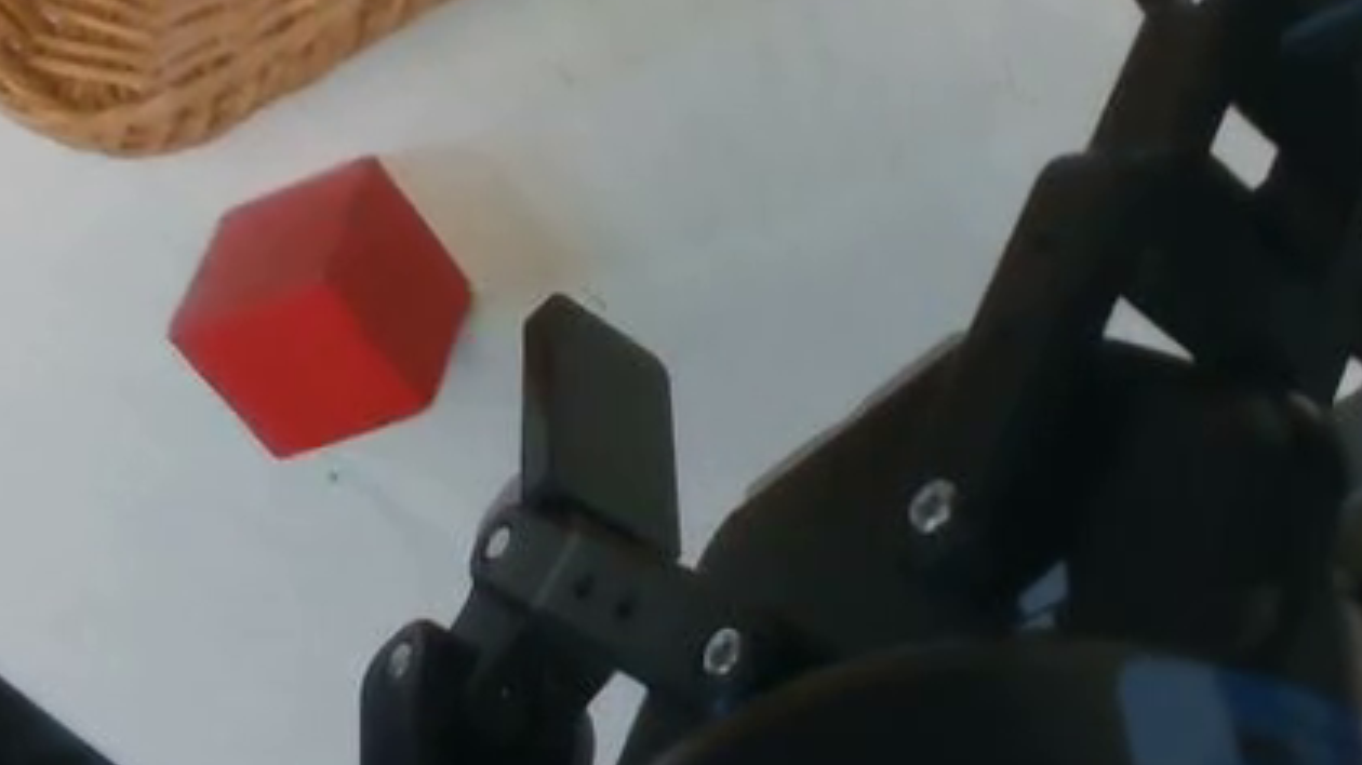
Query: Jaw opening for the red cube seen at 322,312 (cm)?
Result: Something like 6.8 cm.
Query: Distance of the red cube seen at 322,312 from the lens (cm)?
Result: 46.6 cm or so.
